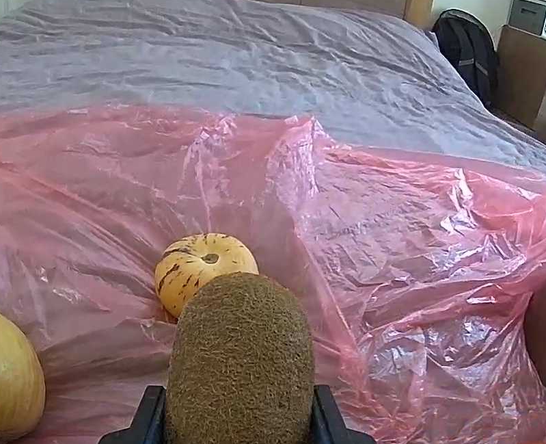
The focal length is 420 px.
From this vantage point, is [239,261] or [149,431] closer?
[149,431]

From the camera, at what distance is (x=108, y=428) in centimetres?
15.1

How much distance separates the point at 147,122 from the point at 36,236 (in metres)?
0.162

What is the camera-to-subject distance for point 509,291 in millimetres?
266

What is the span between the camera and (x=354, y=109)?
0.600m

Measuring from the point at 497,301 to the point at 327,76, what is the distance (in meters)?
0.615

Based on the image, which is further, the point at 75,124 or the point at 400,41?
the point at 400,41

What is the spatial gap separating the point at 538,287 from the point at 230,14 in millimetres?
1149

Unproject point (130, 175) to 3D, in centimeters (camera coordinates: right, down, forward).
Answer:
(-10.1, -3.5, 29.0)

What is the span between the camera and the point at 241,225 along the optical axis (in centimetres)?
25.6

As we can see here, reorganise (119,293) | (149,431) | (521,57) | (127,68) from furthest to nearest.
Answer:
(521,57) > (127,68) > (119,293) > (149,431)

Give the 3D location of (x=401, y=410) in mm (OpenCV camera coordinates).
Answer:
(62, 85, 175)

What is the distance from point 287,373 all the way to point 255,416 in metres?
0.016

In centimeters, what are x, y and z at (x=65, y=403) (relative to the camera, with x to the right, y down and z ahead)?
(-9.2, 7.9, 15.7)

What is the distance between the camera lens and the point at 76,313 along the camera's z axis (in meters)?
0.191

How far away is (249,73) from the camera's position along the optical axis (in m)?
0.692

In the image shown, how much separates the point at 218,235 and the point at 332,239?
8.4 cm

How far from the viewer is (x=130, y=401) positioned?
16.2 cm

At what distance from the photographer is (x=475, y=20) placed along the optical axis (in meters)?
1.607

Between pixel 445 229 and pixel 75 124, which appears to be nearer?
pixel 445 229

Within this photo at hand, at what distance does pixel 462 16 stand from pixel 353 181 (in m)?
1.738

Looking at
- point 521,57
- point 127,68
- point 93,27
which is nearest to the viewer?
point 127,68

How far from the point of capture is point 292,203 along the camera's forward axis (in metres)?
0.287
